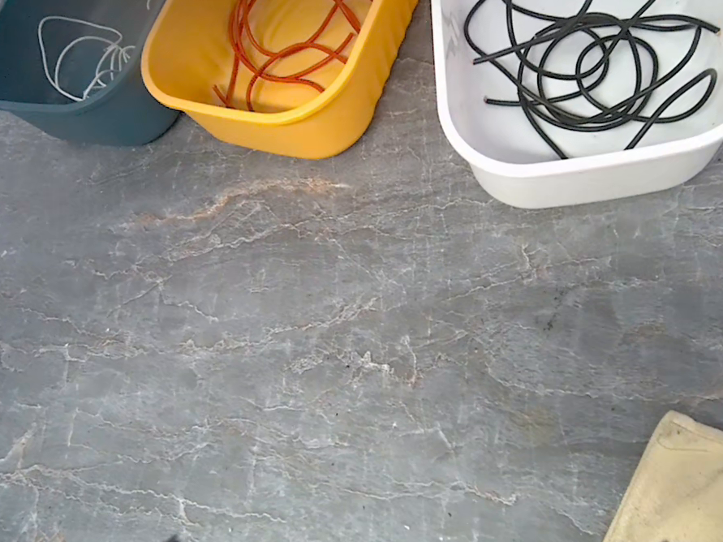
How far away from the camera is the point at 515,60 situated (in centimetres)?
35.9

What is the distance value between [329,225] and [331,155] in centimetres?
4.5

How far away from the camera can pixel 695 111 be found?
0.295 meters

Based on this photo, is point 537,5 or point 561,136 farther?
point 537,5

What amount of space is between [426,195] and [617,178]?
0.121 m

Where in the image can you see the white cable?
(114,59)

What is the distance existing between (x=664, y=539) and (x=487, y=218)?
184 mm

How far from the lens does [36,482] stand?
383 mm

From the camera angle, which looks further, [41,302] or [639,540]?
[41,302]

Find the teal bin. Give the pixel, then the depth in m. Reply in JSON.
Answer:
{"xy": [99, 120], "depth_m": 0.409}

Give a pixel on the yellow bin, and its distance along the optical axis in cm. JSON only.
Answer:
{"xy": [302, 132], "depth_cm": 34.4}

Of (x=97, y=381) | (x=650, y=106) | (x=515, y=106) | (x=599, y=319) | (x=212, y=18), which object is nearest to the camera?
(x=599, y=319)

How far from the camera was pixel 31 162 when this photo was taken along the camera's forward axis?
0.497 metres

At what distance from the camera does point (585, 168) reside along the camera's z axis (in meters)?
0.255

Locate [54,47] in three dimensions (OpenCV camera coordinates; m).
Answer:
(-0.263, -0.183, 0.503)

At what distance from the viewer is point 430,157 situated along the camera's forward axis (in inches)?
14.23

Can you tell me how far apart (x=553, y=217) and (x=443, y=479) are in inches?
6.11

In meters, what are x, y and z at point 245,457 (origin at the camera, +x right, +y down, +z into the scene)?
(-0.067, 0.104, 0.337)

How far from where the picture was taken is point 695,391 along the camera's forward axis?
0.861 ft

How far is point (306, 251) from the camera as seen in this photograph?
0.370 m
